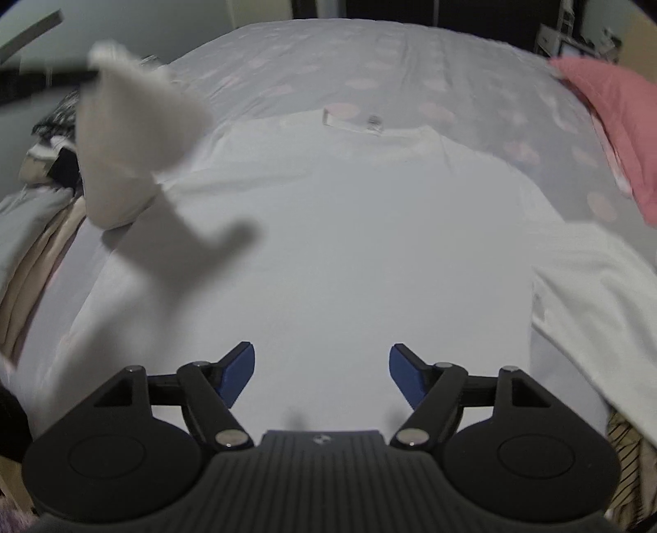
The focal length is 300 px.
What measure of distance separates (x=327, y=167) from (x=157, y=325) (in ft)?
0.932

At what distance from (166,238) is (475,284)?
355mm

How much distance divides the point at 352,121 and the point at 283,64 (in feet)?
1.287

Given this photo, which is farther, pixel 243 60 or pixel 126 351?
pixel 243 60

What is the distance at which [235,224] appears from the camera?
13.47 inches

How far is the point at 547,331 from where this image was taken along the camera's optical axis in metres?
0.246

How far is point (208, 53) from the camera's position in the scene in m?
0.865

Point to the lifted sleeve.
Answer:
(132, 135)

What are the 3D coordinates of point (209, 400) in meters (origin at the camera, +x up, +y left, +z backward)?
(-0.033, 0.030, -0.072)

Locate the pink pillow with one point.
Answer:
[616,119]

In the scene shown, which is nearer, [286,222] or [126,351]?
[126,351]

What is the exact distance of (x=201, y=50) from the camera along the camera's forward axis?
3.067 feet

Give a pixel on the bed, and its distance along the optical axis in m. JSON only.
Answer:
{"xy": [329, 53], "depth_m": 0.689}

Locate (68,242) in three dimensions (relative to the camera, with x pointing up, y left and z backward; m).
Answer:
(0.053, 0.416, -0.372)

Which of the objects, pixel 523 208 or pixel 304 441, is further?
pixel 523 208

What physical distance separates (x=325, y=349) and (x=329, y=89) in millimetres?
521

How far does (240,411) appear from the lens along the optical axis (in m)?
0.235

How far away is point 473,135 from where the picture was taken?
1.407ft

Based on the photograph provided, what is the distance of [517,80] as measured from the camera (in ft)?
1.947

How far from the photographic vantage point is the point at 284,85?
1.871 ft
